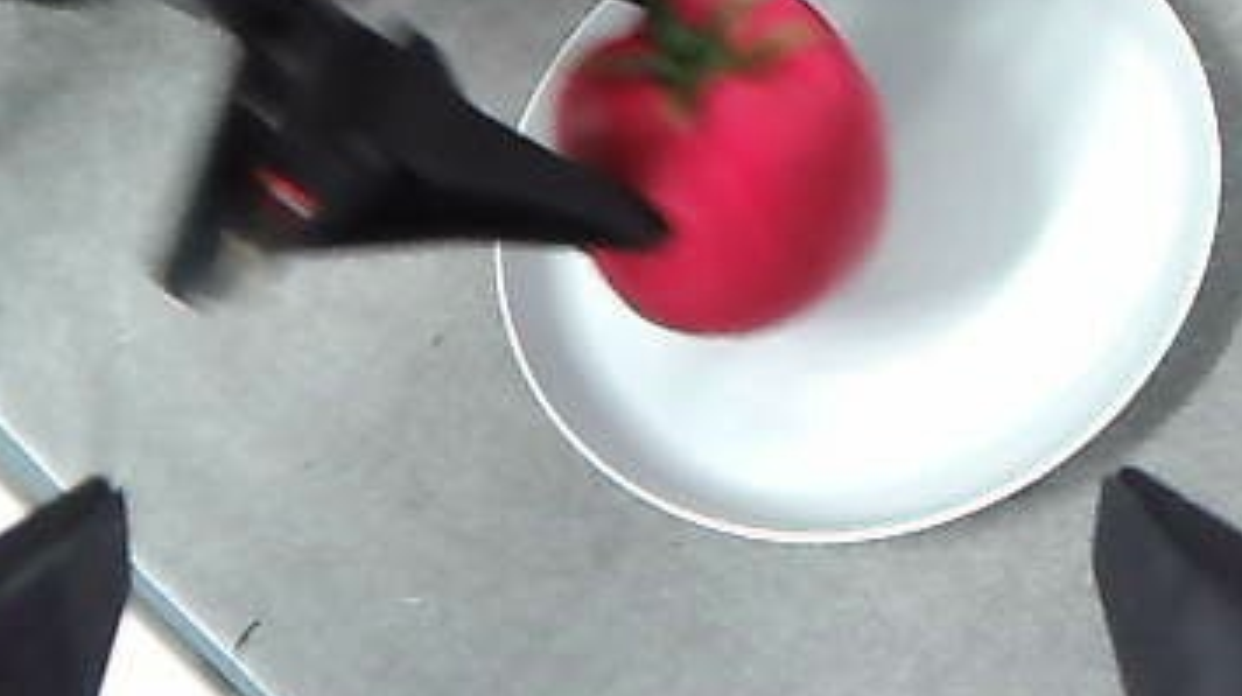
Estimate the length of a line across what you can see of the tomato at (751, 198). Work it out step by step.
True size ≈ 7.1 cm
Edge pixels: (634, 28), (821, 299)
Size in pixels = √((821 - 634)² + (299 - 28)²) = 329 px
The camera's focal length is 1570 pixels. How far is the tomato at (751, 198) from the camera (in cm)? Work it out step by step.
Distance from the camera = focal length × true size / size in pixels = 1570 × 7.1 / 329 = 33.9 cm
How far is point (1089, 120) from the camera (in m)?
0.398
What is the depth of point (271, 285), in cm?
47.6
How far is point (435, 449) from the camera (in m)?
0.429
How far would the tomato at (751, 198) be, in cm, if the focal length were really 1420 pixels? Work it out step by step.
Distance from the camera = focal length × true size / size in pixels = 1420 × 7.1 / 329 = 30.6 cm
